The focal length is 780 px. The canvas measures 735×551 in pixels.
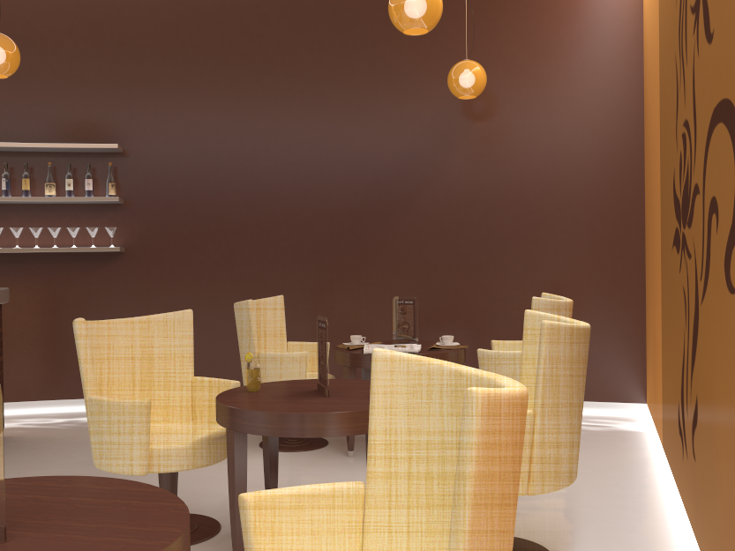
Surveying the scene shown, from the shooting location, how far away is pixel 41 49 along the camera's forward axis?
6632 mm

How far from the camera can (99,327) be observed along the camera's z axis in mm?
3690

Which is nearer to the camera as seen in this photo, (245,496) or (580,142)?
(245,496)

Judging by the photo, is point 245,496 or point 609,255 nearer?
point 245,496

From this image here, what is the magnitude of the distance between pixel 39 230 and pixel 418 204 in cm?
320

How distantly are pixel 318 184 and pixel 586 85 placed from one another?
2.35 metres

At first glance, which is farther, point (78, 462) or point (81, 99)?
point (81, 99)

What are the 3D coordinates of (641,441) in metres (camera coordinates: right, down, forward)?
(1.87, 1.13, 5.39)

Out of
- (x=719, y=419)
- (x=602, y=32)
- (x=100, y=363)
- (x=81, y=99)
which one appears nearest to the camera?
(x=719, y=419)

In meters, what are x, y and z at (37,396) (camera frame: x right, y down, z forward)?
(-2.84, 1.04, 6.66)

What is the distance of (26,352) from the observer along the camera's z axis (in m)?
6.63

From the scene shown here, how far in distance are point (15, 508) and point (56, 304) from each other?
5.23 meters

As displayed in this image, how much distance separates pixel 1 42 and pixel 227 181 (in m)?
2.28

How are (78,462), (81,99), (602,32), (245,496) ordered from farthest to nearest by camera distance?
(81,99) → (602,32) → (78,462) → (245,496)

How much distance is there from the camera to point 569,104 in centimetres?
635

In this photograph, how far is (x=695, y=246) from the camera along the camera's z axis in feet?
10.2

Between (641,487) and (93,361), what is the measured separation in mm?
2939

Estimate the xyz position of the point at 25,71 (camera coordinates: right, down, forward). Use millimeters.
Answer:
(-2920, -1739, 6603)

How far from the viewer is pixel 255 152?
6.81 metres

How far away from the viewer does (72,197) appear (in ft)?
21.2

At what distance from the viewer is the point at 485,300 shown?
6548mm

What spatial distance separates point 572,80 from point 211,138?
3.07 m

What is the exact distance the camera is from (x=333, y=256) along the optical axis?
6.77m
